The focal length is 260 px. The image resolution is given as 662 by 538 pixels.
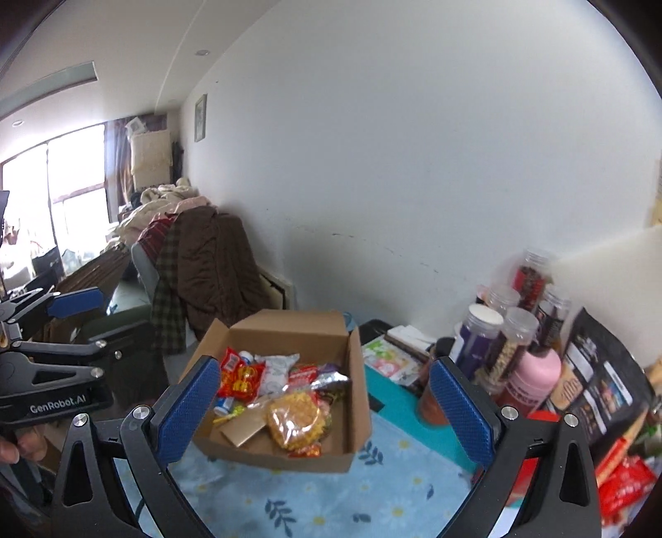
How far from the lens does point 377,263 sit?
2.197 feet

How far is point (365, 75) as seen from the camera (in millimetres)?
502

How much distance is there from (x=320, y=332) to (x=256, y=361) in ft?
0.458

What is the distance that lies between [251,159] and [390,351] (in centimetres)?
100.3

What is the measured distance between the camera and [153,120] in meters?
2.093

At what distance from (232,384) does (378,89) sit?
0.723 meters

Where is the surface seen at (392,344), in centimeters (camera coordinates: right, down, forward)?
(16.0, 14.9, 58.9)

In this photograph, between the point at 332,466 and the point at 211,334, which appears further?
the point at 211,334

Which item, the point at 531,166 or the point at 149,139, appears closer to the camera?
the point at 531,166

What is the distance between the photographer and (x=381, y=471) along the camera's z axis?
0.988 feet

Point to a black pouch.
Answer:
(596, 380)

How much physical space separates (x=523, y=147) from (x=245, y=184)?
3.786ft

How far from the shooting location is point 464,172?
420 millimetres

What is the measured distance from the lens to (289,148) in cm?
82.4

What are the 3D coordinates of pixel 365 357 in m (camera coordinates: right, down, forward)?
(0.088, 0.166, 0.548)

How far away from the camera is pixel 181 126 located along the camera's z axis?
6.890 ft

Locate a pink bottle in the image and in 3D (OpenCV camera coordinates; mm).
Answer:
(533,374), at (327, 144, 283)

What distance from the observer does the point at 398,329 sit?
608mm

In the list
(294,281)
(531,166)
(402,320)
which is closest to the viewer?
(531,166)
